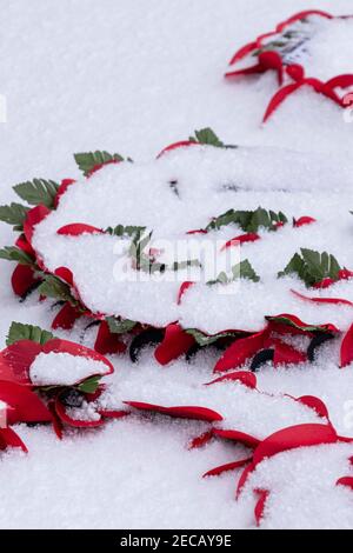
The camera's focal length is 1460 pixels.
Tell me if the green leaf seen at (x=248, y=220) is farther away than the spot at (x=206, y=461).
Yes
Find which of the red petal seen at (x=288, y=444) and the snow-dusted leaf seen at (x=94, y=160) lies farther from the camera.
The snow-dusted leaf
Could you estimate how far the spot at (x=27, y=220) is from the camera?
Around 91.2 centimeters
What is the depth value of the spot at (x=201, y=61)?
Around 117.7 centimeters
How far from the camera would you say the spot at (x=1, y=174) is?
Around 104.0 centimeters
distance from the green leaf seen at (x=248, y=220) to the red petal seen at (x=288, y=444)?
Around 19.6 centimeters
